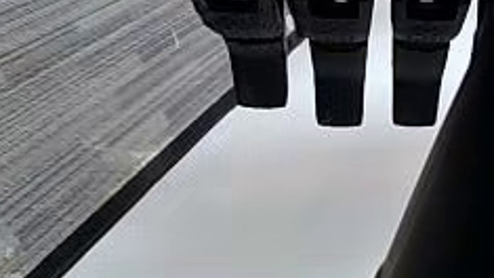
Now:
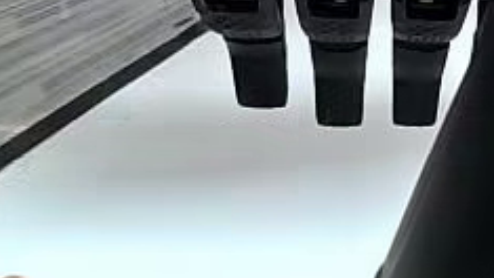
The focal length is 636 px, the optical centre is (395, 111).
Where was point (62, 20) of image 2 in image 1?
[175, 50]
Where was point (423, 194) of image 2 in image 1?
on the gripper
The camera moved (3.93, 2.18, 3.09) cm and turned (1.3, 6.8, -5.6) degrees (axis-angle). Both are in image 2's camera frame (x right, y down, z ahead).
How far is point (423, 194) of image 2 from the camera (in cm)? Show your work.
Same point in image 1: it moves with the camera, so can't triangulate
Depth by eye ≈ 8.4 cm
